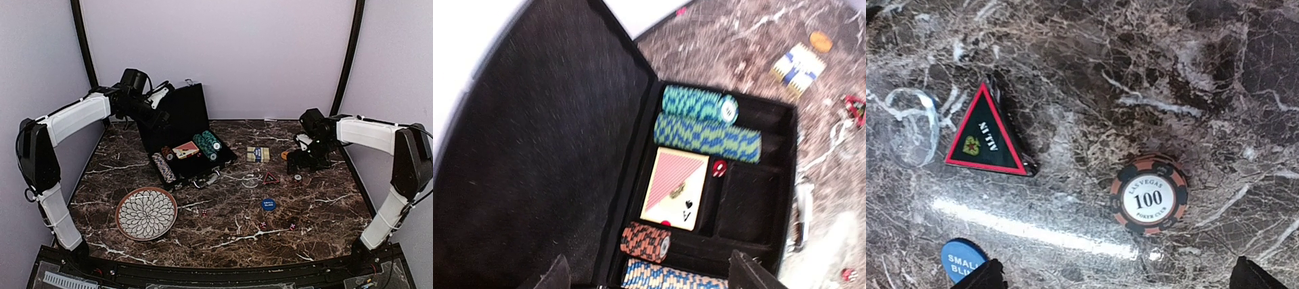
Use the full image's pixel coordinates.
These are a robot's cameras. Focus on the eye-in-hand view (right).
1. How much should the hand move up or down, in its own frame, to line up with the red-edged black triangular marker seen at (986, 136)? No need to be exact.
Roughly 2 cm up.
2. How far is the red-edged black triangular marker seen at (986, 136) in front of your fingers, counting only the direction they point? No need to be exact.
I'd say 8 cm.
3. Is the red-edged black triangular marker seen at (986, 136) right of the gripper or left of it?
Looks like left.
